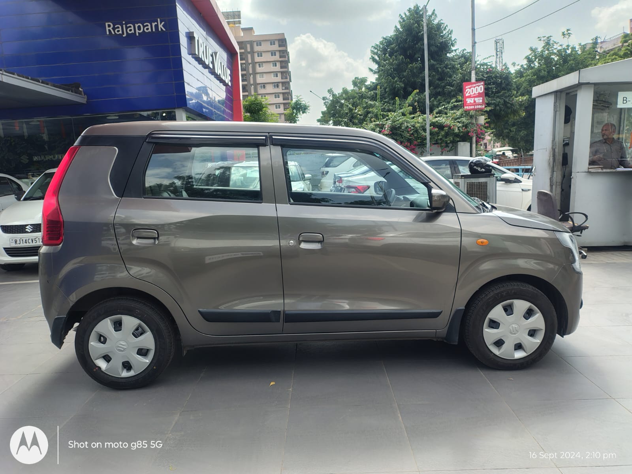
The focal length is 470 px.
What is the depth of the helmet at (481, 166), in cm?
758.2
